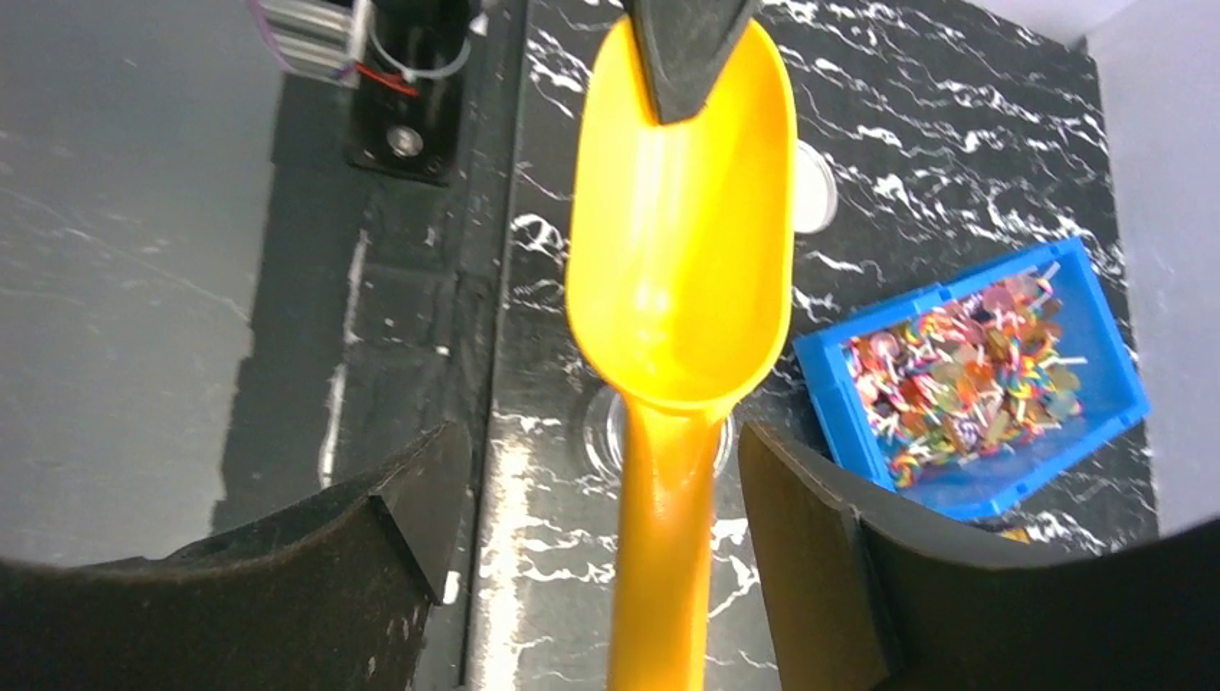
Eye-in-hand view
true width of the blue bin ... 156 millimetres
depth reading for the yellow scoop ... 185 millimetres
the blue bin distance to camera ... 433 millimetres
